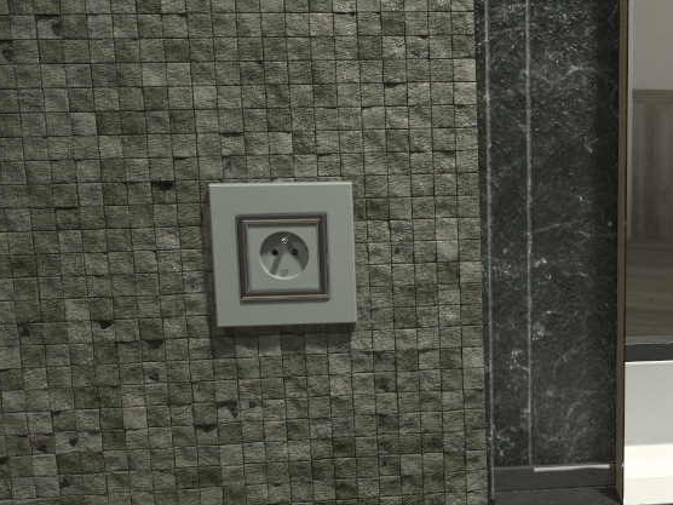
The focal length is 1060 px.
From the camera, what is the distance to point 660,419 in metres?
0.94

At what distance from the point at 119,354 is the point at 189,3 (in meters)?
0.32

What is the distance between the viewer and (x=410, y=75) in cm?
94

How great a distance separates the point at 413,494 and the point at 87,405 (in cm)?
31

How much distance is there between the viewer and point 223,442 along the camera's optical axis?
1.02 meters

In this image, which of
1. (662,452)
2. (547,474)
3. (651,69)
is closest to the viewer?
(651,69)

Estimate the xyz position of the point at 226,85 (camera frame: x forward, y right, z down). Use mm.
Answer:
(964, -92, -146)

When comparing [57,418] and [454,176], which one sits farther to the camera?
[57,418]

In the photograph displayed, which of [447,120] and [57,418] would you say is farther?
[57,418]

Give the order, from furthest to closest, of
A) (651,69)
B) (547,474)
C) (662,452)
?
(547,474) → (662,452) → (651,69)

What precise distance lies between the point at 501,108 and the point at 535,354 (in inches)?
9.2

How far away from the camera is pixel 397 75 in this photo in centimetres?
94

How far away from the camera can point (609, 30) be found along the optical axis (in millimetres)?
923

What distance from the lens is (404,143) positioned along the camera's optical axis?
0.96 meters

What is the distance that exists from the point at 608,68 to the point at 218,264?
39cm

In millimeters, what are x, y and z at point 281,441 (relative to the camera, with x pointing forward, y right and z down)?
(1020, -48, 175)

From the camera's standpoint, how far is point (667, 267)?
913mm

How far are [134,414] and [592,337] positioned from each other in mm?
423

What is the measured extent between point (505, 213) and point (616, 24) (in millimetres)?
199

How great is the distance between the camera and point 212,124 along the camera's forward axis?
38.1 inches

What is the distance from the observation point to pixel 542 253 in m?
0.97

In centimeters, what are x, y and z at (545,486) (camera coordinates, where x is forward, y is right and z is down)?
(101, 20, 23)

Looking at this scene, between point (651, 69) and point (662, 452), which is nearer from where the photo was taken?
point (651, 69)
